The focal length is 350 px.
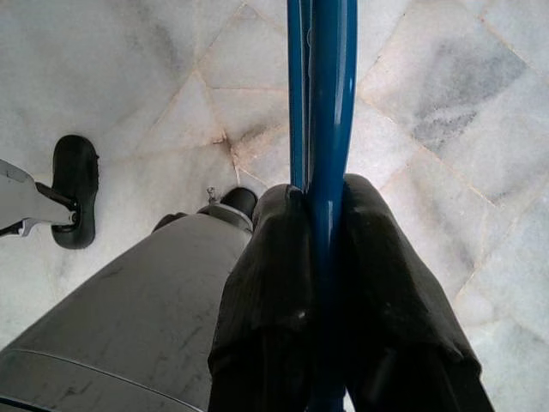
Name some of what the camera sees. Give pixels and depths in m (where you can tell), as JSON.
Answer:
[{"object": "marble floor", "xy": [446, 95], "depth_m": 0.651}, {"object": "blue plastic hanger", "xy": [322, 103]}]

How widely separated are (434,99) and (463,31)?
136 mm

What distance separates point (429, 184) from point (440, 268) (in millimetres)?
166

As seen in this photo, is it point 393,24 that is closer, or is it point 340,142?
point 340,142

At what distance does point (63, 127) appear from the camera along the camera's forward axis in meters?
0.607

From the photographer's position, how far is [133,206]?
627 mm

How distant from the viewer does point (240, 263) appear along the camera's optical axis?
0.066 meters

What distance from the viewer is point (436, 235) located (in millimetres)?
672

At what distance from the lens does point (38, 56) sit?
595 millimetres

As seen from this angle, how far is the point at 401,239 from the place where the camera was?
67 mm

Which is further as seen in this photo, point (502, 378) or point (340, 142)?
point (502, 378)

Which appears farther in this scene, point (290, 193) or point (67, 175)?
point (67, 175)

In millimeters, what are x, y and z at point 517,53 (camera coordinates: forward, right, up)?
(658, 460, 282)

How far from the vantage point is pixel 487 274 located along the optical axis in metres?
0.691

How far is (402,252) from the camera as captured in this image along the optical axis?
63 mm

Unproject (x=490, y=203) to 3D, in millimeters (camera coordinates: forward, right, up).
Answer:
(678, 421, -2)

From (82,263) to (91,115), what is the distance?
266 millimetres

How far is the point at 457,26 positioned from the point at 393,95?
6.98 inches
